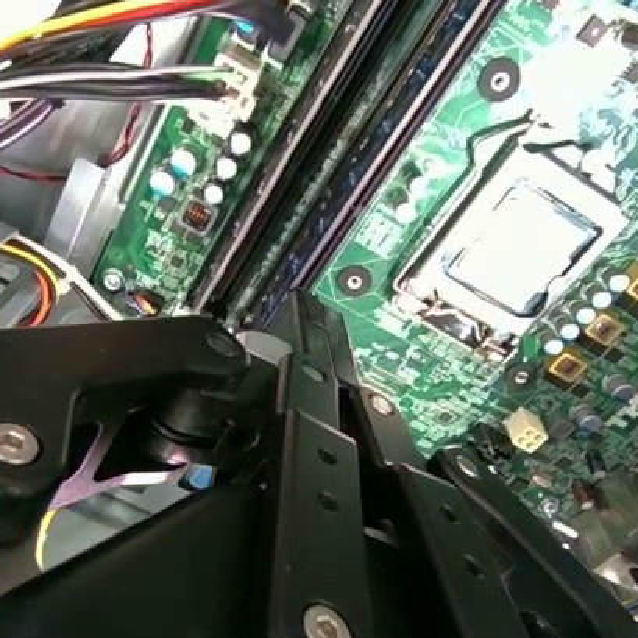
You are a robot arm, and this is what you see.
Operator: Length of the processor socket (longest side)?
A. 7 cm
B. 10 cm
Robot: A.
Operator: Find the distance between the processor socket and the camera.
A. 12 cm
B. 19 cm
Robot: B.
